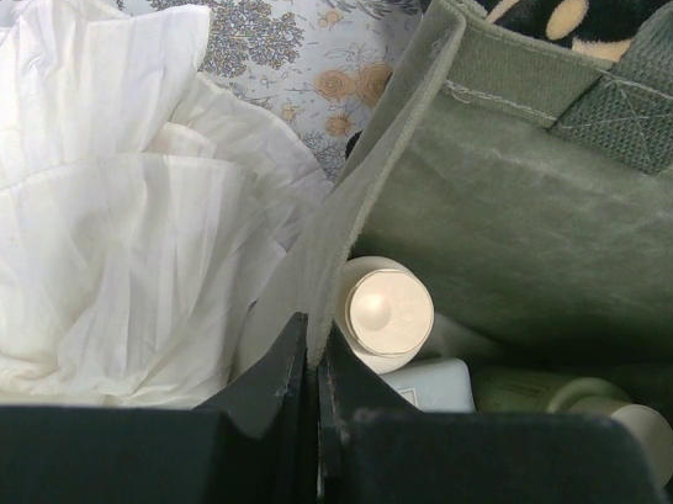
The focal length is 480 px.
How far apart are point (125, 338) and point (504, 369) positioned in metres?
0.28

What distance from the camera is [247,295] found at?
35.9 cm

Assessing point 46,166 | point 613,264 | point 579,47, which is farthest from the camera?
point 46,166

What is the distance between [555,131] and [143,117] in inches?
11.26

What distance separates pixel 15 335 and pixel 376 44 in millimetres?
381

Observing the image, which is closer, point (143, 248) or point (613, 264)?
point (613, 264)

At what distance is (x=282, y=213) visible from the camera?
1.286 ft

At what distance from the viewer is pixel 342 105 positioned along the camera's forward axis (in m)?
0.43

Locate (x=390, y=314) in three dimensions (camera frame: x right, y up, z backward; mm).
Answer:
(28, -33, -248)

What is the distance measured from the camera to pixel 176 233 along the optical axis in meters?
0.33

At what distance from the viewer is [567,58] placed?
0.12 metres

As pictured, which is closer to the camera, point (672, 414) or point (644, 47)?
point (644, 47)

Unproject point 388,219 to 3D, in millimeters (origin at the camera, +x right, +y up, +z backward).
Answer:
(27, 17, -255)

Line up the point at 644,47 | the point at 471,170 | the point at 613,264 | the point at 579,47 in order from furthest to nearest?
the point at 579,47
the point at 613,264
the point at 471,170
the point at 644,47

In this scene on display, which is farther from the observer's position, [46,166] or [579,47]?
[46,166]

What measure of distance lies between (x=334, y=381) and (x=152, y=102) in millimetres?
311

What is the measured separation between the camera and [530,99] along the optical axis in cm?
13.8

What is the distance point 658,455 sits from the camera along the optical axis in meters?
0.26

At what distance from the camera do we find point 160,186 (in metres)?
0.33

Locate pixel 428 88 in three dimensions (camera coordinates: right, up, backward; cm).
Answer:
(2.2, 3.9, -11.7)

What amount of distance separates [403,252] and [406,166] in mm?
111

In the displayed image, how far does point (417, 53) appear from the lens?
128mm

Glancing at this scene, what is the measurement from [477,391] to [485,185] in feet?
0.76
